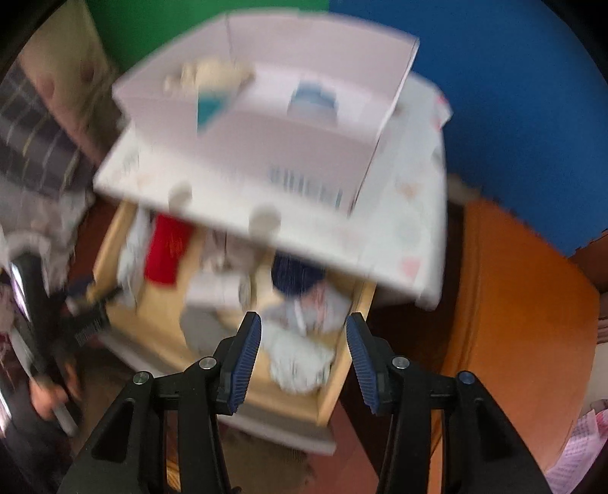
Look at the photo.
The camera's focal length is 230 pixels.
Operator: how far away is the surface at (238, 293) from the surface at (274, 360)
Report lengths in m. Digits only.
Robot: 0.097
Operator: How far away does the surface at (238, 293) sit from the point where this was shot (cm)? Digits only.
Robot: 28.6
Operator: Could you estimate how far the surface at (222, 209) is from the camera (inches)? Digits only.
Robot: 8.3
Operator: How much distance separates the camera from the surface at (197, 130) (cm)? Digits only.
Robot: 17.7
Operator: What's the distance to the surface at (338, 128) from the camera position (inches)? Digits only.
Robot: 5.2
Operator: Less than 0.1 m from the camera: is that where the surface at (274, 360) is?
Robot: no
